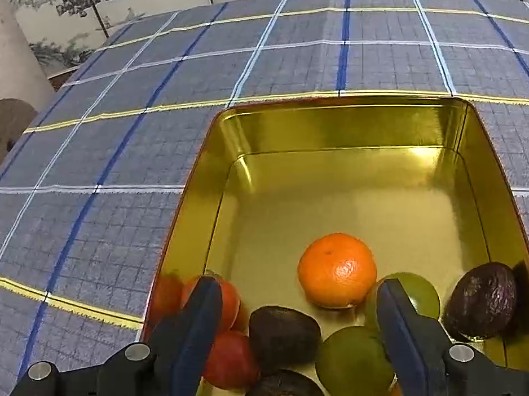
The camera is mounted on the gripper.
Which of the orange at pixel (338,272) or the red fruit at pixel (232,366) would a wiper moving downward from the image's top border reach sooner?
Answer: The orange
Which half, bottom or top, does the green fruit at pixel (353,369) occupy after the frame is given a three-quarter turn clockwise?
Answer: Top
If the camera were centred on the red fruit at pixel (232,366) and should pan to centre the orange at pixel (338,272), which pan direction would be an error, left or right?
Answer: Left
If you stood opposite the camera facing the lens, which side is the green fruit at pixel (353,369) on, left or right?
Answer: Left
To separate the orange at pixel (338,272) from the red fruit at pixel (232,366) by inserting the gripper between them, on which side of the red fruit at pixel (232,366) does it enter in the image, right or left?
Answer: Right
